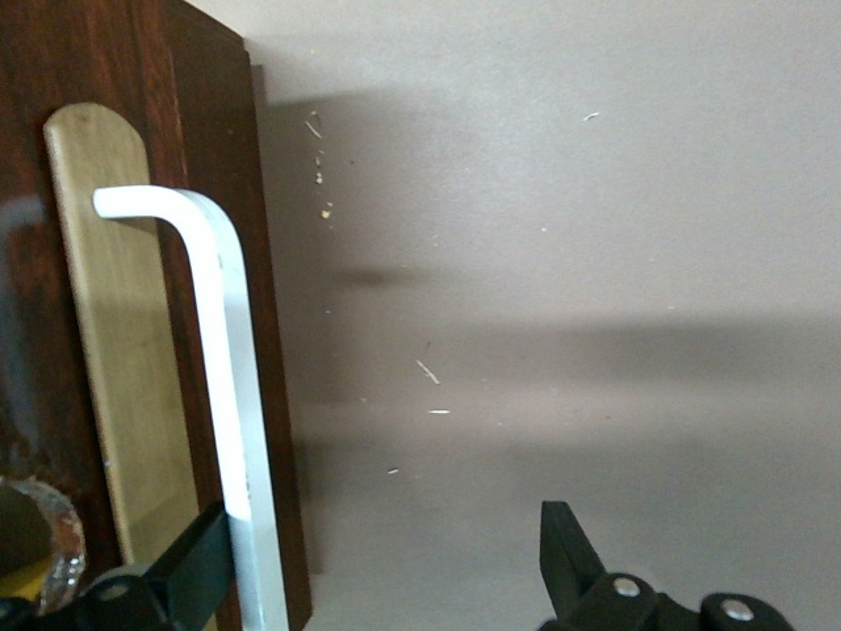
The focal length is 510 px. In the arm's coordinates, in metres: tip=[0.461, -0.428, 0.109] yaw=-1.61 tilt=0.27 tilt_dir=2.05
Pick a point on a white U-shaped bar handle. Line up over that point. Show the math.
White U-shaped bar handle: at (205, 229)
Spot straight below the gripper: (456, 389)
Offset right in the image ≈ -0.041 m
Offset up in the image ≈ 0.092 m
Image right, in the arm's axes = (cos(yaw), sin(yaw)) = (cos(-1.61), sin(-1.61)) = (-0.039, -0.999)
Image up, in the arm's axes = (-sin(yaw), cos(yaw)) = (0.999, -0.039)
Move = offset right × image right + offset up × image up = -0.041 × (-0.039, -0.999) + 0.092 × (0.999, -0.039) = (0.094, 0.037) m
New position = tip + move = (0.461, -0.428) + (0.094, 0.037) = (0.555, -0.391) m
Distance to move = √(0.094² + 0.037²) = 0.101 m
Lined up to begin with (within 0.02 m)? 0.101 ≥ 0.02, so no
